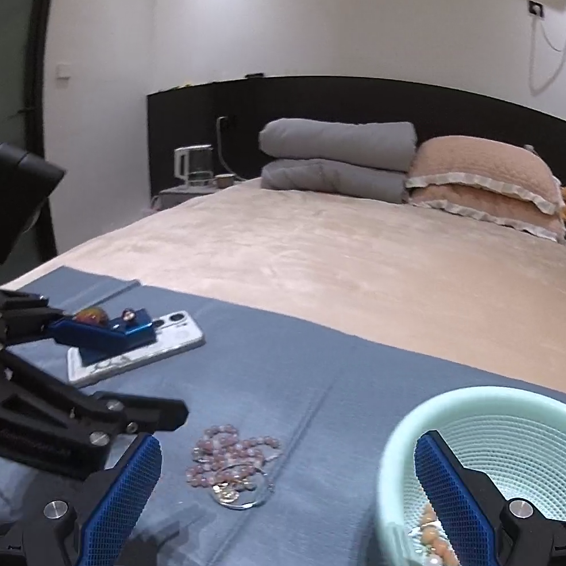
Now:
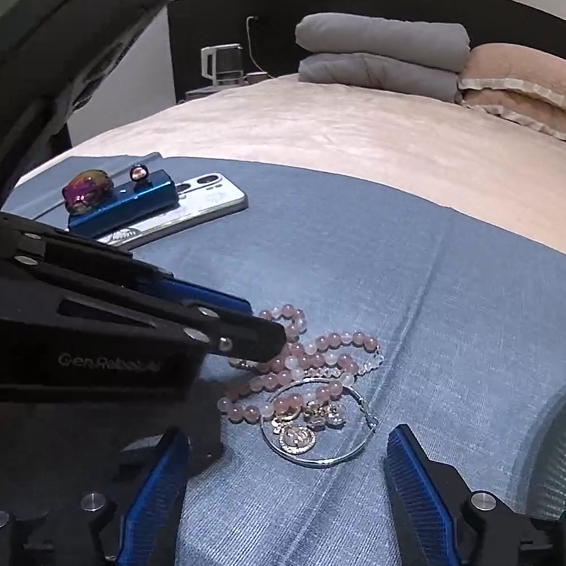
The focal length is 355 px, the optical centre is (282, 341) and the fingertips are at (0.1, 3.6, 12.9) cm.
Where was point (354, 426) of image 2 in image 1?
[260, 489]
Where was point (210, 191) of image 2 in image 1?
[178, 328]
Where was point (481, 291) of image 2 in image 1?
[362, 402]
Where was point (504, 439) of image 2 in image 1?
[360, 498]
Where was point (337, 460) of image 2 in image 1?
[249, 506]
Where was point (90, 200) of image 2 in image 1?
[93, 332]
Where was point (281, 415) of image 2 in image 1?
[220, 483]
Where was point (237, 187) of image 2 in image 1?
[197, 326]
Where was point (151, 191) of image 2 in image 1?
[138, 330]
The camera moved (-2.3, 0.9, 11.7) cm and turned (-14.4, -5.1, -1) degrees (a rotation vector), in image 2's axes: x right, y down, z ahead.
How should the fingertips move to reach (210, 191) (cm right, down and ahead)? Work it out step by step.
Same point in image 1: (178, 328)
Lens distortion: too large to triangulate
Estimated depth ≈ 27.4 cm
Right of the camera ≈ -6.1 cm
Down from the camera ≈ -12.6 cm
From the fingertips = (right, down, depth) - fingertips = (-6.1, -12.6, 27.4) - (0.1, 3.6, 12.9) = (-6.2, -16.2, 14.5) cm
Between the fingers? no
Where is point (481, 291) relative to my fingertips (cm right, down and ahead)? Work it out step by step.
Same point in image 1: (362, 402)
Lens distortion: too large to triangulate
Estimated depth ≈ 19.0 cm
Right of the camera ≈ 12.1 cm
Down from the camera ≈ -3.0 cm
From the fingertips = (right, down, depth) - fingertips = (12.1, -3.0, 19.0) - (0.1, 3.6, 12.9) = (12.0, -6.6, 6.1) cm
Between the fingers? no
